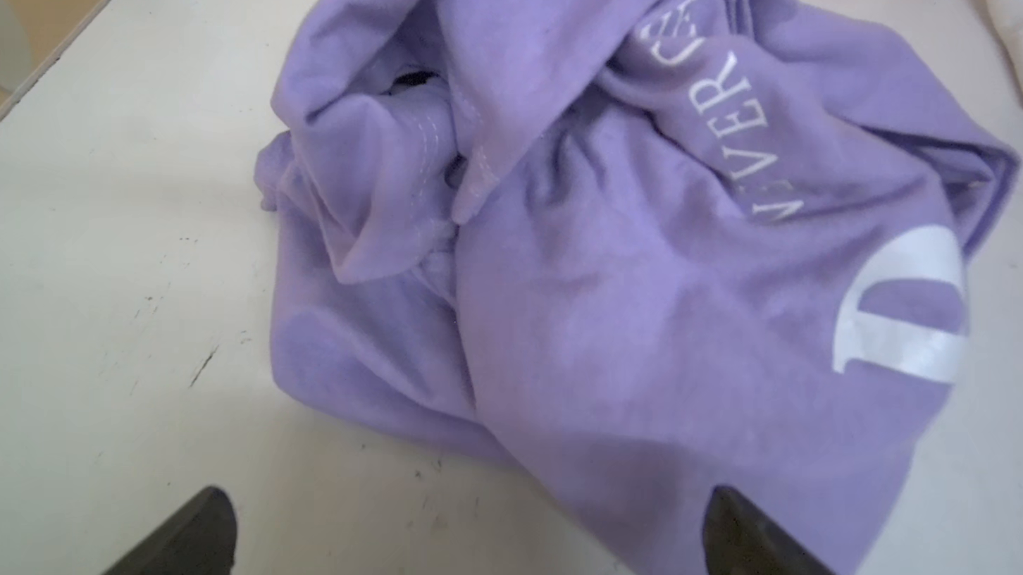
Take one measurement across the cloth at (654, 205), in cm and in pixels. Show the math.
Actual span ~ 16.4 cm
Edges: (308, 15), (955, 370)
Span in the image = sqrt((955 - 308)**2 + (370 - 15)**2) = 738 px
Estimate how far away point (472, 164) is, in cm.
12.4
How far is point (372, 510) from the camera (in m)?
0.14
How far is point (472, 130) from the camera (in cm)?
12.4
